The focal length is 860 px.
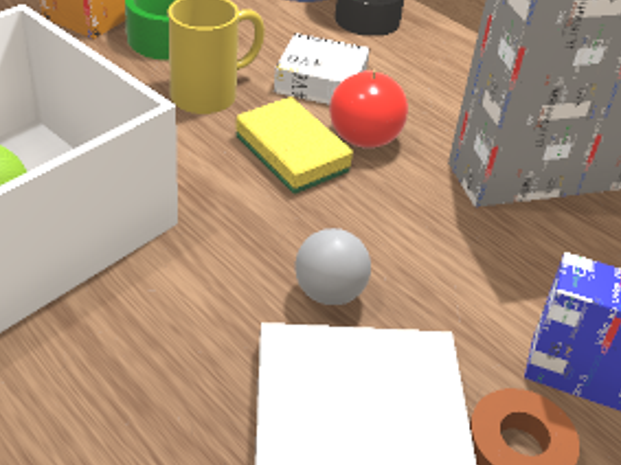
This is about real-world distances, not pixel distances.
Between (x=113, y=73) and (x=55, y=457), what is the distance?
28.3 centimetres

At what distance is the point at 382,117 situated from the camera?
761 millimetres

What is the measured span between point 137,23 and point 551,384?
0.531 metres

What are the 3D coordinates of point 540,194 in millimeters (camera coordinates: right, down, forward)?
(202, -34, 767)

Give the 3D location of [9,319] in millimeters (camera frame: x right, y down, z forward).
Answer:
(-215, 62, 616)

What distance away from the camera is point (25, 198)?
0.563 m

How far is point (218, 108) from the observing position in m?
0.825

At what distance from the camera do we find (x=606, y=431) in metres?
0.604

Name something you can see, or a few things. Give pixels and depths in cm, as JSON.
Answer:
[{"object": "box", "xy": [317, 66], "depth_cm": 84.4}]

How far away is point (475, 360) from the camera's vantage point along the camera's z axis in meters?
0.636

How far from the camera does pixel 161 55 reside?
2.893ft

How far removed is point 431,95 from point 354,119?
14.7cm

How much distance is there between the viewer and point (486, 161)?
0.723 meters

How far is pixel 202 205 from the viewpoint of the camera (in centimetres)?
73.0
